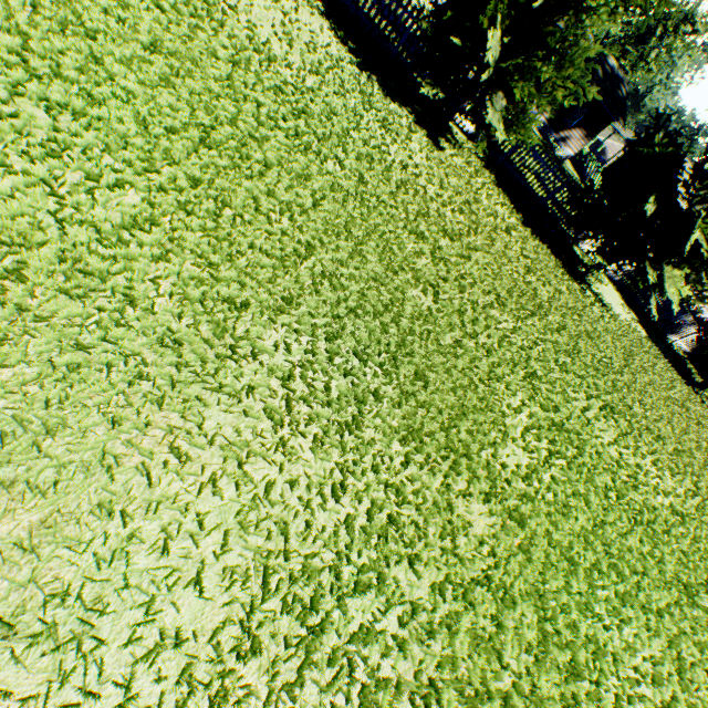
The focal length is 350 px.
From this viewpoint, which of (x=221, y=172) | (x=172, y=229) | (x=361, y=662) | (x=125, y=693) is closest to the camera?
(x=125, y=693)

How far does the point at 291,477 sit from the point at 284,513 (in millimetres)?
249

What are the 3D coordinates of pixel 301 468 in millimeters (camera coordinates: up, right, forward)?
(-896, -411, 2770)

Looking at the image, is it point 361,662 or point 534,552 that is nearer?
point 361,662

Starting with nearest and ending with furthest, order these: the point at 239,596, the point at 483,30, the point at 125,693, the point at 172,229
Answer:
the point at 125,693 < the point at 239,596 < the point at 172,229 < the point at 483,30

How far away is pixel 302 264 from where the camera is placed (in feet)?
12.6

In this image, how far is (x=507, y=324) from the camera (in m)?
6.51

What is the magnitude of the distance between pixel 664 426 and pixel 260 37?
13.0 metres

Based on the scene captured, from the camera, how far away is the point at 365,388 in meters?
3.53

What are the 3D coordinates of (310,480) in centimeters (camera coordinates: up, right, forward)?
(-97, -34, 272)

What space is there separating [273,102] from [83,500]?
5.48 metres

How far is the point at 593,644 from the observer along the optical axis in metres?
3.76

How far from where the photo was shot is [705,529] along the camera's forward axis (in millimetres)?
7508

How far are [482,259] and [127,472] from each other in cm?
701

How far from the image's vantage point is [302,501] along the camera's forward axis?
8.58ft

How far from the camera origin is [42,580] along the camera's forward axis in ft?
5.58

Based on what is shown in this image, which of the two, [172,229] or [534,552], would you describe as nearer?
[172,229]

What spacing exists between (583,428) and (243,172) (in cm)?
669

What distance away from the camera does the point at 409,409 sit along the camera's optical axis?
3848 mm

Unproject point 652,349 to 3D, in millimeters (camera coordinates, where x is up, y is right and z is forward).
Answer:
(194, 11646, 13828)

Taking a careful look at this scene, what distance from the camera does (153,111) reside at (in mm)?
3580

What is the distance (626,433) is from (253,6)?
11.1 metres

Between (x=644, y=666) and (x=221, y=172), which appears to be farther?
(x=644, y=666)
